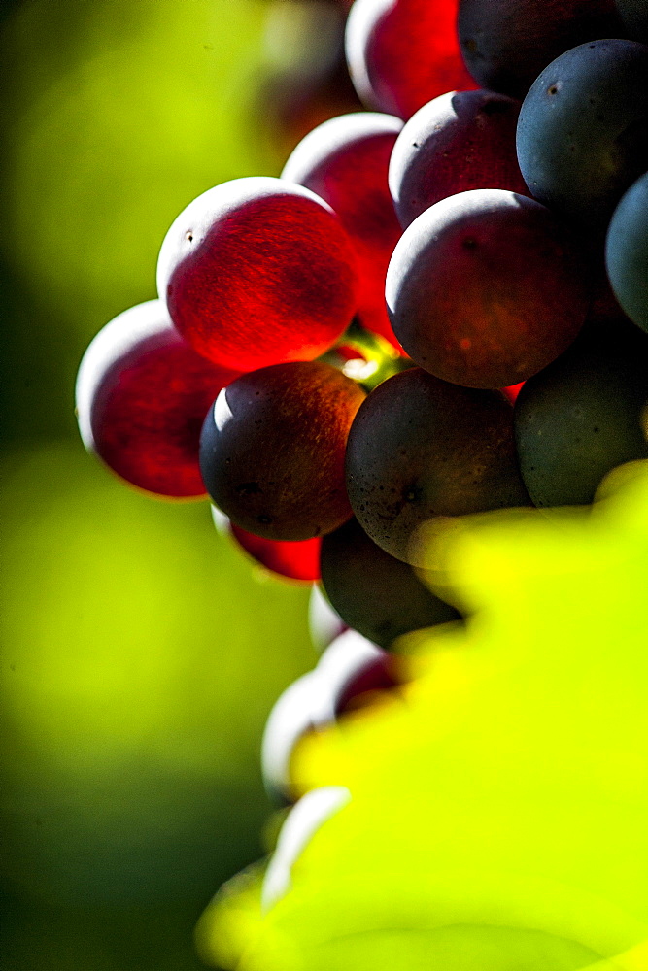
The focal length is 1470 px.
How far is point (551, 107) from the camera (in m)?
0.101
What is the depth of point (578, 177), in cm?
10.0
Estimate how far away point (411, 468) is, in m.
0.106
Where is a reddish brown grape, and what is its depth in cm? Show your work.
Location: (356, 197)
Edge pixels: (340, 116), (394, 345)
Apparent size = √((394 − 340)² + (345 − 116)²) = 235 px
Physical size ≈ 2.0 cm
Depth = focal length × physical size / apparent size = 1470 × 2.0 / 235 = 12.5 cm
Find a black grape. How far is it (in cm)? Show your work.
Location: (427, 457)
Edge pixels: (354, 512), (507, 401)
Apparent size = √((507 − 354)² + (512 − 401)²) = 189 px
Physical size ≈ 1.4 cm
Depth = focal length × physical size / apparent size = 1470 × 1.4 / 189 = 10.9 cm
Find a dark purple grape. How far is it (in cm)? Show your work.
Location: (487, 288)
Edge pixels: (392, 321), (582, 257)
Apparent size = √((582 − 392)² + (321 − 257)²) = 200 px
Physical size ≈ 1.4 cm
Depth = focal length × physical size / apparent size = 1470 × 1.4 / 200 = 10.3 cm
